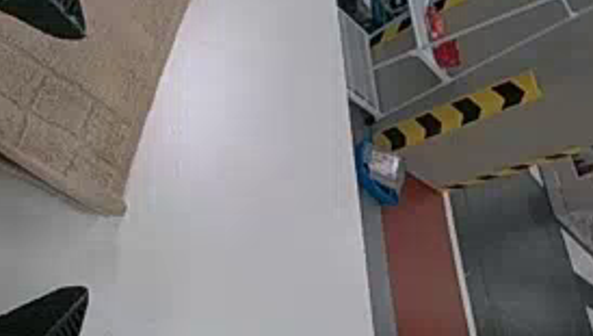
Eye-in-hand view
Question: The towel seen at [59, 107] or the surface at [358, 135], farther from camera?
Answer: The surface at [358, 135]

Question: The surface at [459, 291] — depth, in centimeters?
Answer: Around 277.1cm

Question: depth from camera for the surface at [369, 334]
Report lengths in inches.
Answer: Around 16.2in

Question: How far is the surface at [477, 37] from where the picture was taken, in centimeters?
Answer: Around 225.9cm

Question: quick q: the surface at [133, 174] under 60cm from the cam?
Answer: Yes

